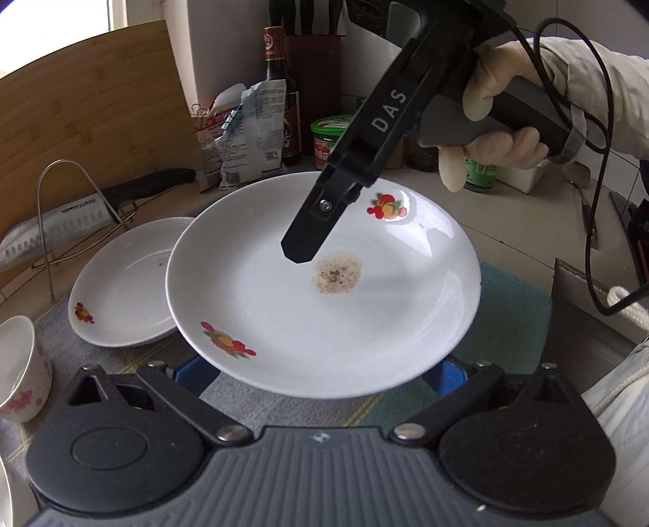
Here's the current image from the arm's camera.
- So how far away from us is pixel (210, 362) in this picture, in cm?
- It's about 10.7 cm away.
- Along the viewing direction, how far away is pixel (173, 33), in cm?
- Roughly 34.6 cm.
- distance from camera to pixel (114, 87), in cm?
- Depth: 25.9 cm.
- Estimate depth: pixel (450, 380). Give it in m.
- I'd say 0.101 m.
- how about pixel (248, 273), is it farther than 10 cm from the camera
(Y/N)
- Y
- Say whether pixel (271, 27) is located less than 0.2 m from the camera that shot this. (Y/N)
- N
